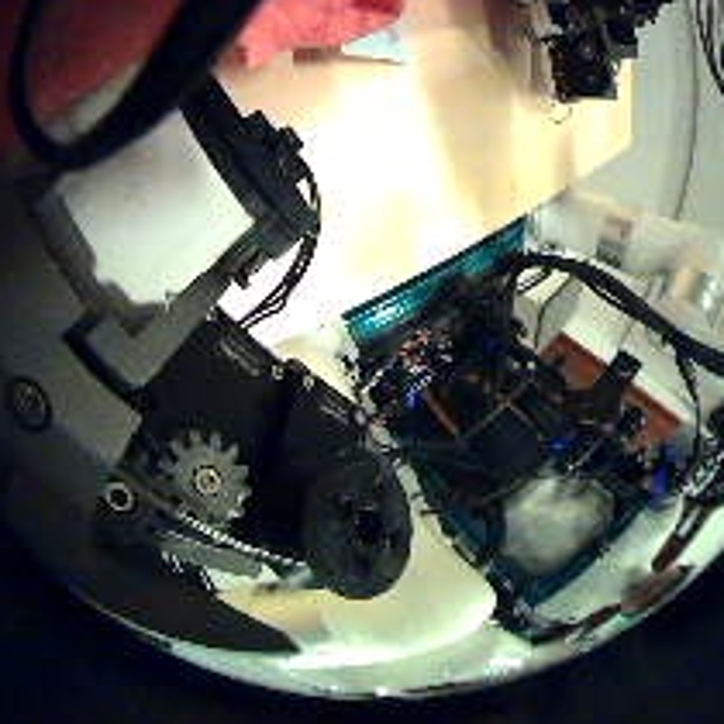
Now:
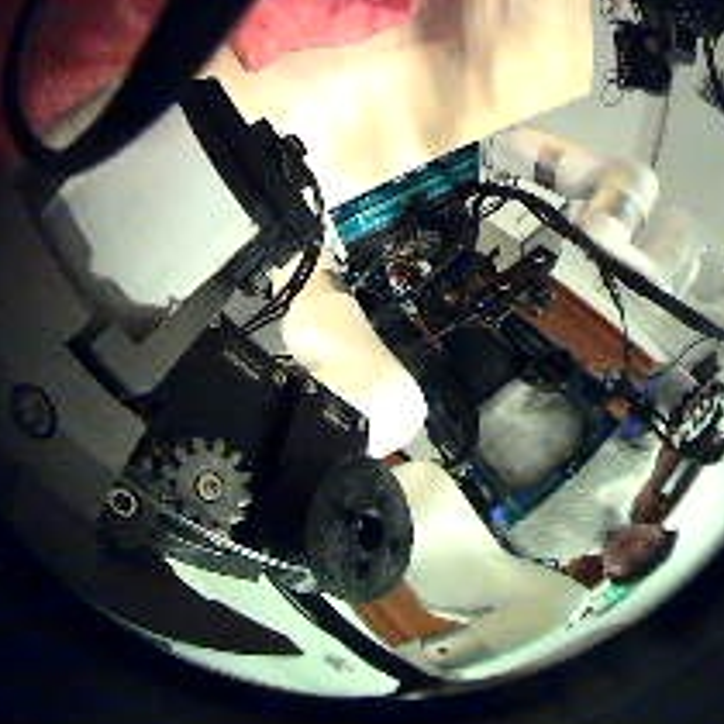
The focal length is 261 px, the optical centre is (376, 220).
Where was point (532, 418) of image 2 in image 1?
[562, 506]
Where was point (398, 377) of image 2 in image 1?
[462, 584]
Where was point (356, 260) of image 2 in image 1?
[370, 358]
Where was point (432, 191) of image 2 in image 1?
[470, 269]
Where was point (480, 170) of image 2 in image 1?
[525, 241]
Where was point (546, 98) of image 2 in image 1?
[596, 153]
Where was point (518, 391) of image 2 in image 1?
[548, 482]
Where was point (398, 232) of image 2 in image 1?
[424, 323]
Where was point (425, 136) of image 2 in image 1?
[478, 207]
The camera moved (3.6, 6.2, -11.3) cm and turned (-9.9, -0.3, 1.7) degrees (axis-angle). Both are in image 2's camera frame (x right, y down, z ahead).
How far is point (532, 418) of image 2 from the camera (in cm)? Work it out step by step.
In image 1: (562, 506)
Lens distortion: too large to triangulate
Depth by eye ≈ 47.7 cm
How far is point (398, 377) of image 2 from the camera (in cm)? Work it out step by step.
In image 1: (462, 584)
Lens distortion: too large to triangulate
Depth by eye ≈ 19.3 cm
